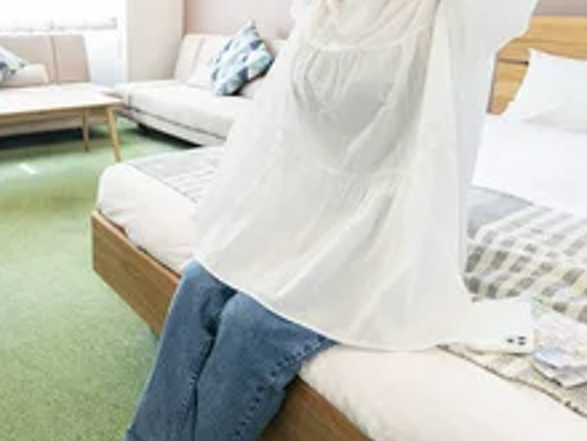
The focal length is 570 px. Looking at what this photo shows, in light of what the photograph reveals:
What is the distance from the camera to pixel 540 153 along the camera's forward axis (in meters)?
1.97

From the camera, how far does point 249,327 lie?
104cm

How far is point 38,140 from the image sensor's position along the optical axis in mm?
3833

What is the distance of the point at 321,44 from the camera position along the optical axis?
1.07 metres

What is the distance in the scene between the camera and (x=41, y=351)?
166cm

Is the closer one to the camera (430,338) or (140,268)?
(430,338)

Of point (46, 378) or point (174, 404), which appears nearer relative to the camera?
point (174, 404)

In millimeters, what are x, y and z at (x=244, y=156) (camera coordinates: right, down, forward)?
(-117, -140, 1199)

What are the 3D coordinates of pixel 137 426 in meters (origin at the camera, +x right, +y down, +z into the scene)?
(-0.32, 0.39, 1.15)

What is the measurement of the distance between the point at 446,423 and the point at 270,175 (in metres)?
0.51

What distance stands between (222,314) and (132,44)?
393 cm

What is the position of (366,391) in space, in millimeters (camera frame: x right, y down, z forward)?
(84, 238, 948)

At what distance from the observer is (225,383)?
41.4 inches

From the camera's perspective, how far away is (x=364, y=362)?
3.22 ft

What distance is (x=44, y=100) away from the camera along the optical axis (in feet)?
10.3

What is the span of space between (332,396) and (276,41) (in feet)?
10.8

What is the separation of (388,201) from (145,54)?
4.04 meters

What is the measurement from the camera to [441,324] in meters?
1.02

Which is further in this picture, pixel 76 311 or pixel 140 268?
pixel 76 311

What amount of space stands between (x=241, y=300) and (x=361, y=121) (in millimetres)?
389

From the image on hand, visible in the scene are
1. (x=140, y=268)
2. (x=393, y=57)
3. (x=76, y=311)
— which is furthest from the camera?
(x=76, y=311)

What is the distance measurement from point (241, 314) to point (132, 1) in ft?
13.1

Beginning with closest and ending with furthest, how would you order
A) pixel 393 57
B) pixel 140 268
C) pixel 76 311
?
1. pixel 393 57
2. pixel 140 268
3. pixel 76 311
